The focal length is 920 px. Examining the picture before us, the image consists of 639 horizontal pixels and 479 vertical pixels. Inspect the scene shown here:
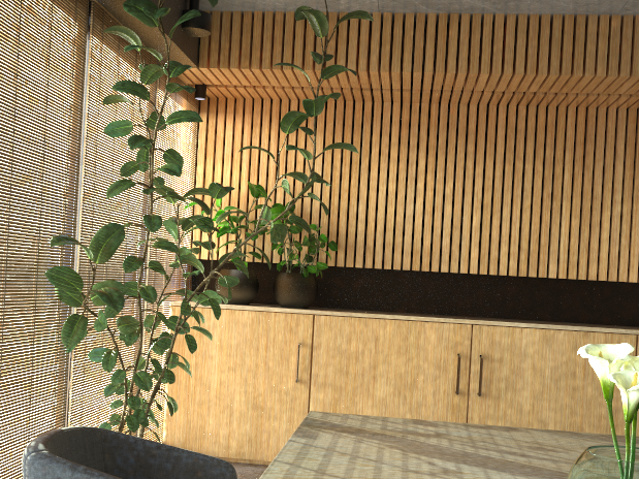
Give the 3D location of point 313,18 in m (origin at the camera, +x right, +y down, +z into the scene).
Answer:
(-0.04, -1.25, 5.27)

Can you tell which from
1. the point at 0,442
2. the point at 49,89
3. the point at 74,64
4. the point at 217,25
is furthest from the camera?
the point at 217,25

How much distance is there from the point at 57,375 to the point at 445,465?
273cm

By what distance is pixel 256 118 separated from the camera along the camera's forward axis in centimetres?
803

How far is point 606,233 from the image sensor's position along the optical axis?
304 inches

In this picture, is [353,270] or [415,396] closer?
[415,396]

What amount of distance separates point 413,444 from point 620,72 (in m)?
4.21

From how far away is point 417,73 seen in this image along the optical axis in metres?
6.83

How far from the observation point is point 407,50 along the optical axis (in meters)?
6.79

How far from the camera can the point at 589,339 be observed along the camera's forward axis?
709cm

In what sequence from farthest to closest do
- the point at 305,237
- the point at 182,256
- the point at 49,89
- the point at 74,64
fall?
the point at 305,237, the point at 182,256, the point at 74,64, the point at 49,89

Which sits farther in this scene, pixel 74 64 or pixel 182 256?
pixel 182 256

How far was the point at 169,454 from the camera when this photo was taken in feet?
10.8

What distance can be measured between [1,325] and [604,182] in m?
5.27

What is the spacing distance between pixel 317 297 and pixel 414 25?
2.49 metres

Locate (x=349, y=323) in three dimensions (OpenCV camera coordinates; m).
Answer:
(0.24, 0.67, 7.26)

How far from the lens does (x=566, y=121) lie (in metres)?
7.99

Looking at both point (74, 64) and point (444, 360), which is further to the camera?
point (444, 360)

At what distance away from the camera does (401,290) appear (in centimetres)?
804

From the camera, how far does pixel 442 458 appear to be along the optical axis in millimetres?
3102

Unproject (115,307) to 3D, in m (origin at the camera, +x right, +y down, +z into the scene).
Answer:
(-1.04, 0.34, 4.58)

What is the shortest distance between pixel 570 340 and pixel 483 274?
3.25 ft

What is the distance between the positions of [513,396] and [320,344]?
154 centimetres
